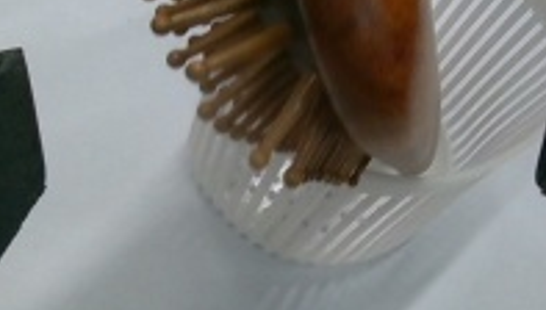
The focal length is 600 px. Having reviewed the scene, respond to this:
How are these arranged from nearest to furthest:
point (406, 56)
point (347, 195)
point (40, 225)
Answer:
point (406, 56)
point (347, 195)
point (40, 225)

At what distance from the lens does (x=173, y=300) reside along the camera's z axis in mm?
224

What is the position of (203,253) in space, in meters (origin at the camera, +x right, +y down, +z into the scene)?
(-0.027, 0.039, 0.237)

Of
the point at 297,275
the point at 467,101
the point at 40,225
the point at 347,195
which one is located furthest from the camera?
the point at 467,101

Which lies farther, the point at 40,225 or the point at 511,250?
the point at 511,250

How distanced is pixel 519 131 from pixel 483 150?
3.9 cm

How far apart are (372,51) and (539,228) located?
253 mm

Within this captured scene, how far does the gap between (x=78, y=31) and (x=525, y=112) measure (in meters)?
0.19

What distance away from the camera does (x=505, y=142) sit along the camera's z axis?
0.696 feet

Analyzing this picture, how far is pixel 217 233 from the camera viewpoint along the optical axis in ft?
0.80

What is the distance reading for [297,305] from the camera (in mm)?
237

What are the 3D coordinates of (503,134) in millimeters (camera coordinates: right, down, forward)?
(87, -8, 232)

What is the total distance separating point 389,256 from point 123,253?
0.11 m

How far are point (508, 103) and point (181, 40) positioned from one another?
0.15 metres

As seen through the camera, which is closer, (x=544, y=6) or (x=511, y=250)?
(x=544, y=6)

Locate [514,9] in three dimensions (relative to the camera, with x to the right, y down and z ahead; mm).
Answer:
(95, -58, 241)

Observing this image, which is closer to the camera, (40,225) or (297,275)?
(40,225)

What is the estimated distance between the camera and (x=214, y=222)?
24.4 cm

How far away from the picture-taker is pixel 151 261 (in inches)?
9.01

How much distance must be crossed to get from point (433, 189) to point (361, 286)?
8.7 centimetres

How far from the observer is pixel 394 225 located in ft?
0.73

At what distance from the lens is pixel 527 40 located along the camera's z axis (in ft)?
0.77

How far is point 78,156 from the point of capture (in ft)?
0.79
